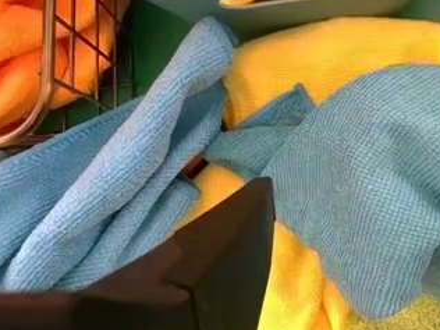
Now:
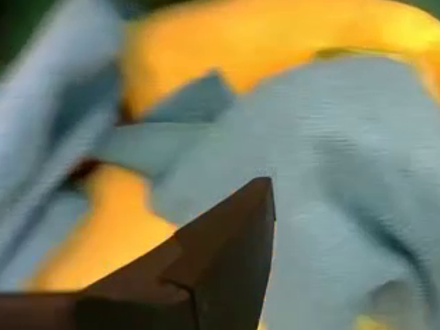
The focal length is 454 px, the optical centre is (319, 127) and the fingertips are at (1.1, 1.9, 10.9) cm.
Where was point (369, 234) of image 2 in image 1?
[431, 206]
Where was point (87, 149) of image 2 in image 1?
[201, 147]
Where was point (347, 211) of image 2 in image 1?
[412, 188]
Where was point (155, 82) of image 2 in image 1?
[252, 96]
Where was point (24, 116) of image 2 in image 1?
[157, 119]
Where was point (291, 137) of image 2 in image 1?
[365, 124]
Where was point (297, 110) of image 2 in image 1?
[369, 104]
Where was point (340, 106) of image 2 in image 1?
[406, 103]
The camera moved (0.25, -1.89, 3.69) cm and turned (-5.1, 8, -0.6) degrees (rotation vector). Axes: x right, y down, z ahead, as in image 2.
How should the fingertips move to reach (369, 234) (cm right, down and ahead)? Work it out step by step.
Match in image 1: (431, 206)
Lens distortion: small
Without the rotation = (431, 206) rotated by (5.1, -8, 0.6) degrees = (364, 164)
Parallax in y = 164 - 234 = -70 px
Pixels from centre = 164 - 127 = 37 px
Depth = (focal length * move down - pixels from centre * move ahead) / parallax = (454 * (-1.89) - 37 * 3.69) / (-70) = (-858.06 - 136.53) / (-70) = -994.59 / (-70) = 14.2 cm
Right of the camera = (x - centre x) * depth / focal length = (369 - 319) * 14.2 / 454 = 1.6 cm
Down from the camera = (y - centre y) * depth / focal length = (234 - 127) * 14.2 / 454 = 3.3 cm
From the fingertips = (right, down, depth) - fingertips = (1.6, 3.3, 14.2) - (1.1, 1.9, 10.9) = (0.5, 1.4, 3.3) cm
Between the fingers? no
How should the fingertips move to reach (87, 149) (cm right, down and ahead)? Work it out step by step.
Match in image 1: (201, 147)
Lens distortion: small
Without the rotation = (201, 147) rotated by (5.1, -8, 0.6) degrees = (130, 105)
Parallax in y = 105 - 149 = -44 px
Pixels from centre = 105 - 127 = -22 px
Depth = (focal length * move down - pixels from centre * move ahead) / parallax = (454 * (-1.89) - (-22) * 3.69) / (-44) = (-858.06 - (-81.18)) / (-44) = -776.88 / (-44) = 17.7 cm
Right of the camera = (x - centre x) * depth / focal length = (87 - 319) * 17.7 / 454 = -9.0 cm
Down from the camera = (y - centre y) * depth / focal length = (149 - 127) * 17.7 / 454 = 0.9 cm
From the fingertips = (right, down, depth) - fingertips = (-9.0, 0.9, 17.7) - (1.1, 1.9, 10.9) = (-10.1, -1.0, 6.8) cm
Between the fingers? no
